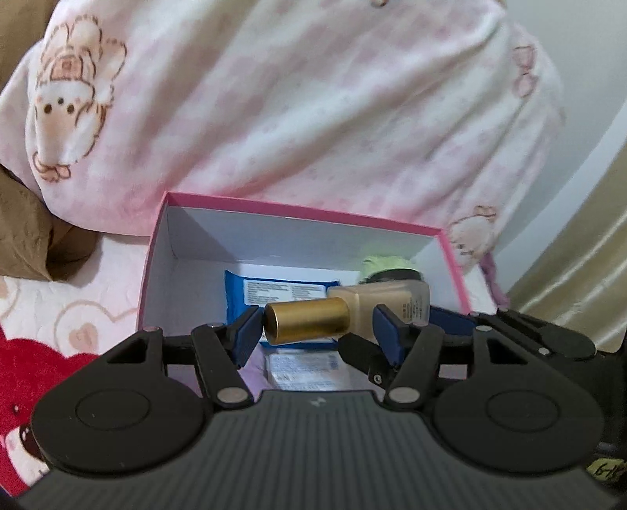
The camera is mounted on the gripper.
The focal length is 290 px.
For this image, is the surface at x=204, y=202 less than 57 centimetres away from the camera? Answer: yes
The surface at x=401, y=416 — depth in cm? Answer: 5.4 centimetres
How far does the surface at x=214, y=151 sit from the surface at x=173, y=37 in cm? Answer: 10.7 centimetres
